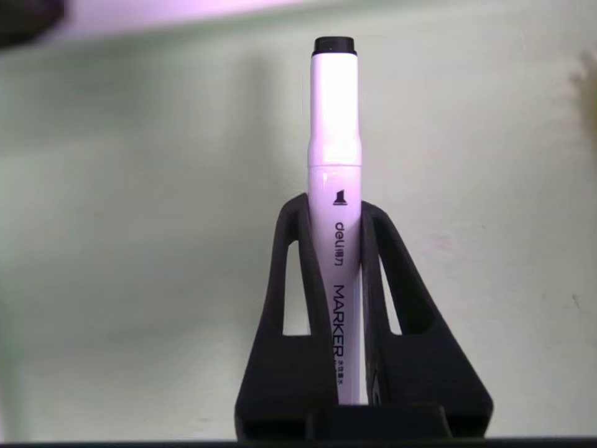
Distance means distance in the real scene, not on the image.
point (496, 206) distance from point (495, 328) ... 2.2 inches
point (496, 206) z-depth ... 7.2 inches
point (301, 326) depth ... 7.4 inches
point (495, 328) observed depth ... 7.3 inches
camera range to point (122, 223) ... 7.4 inches
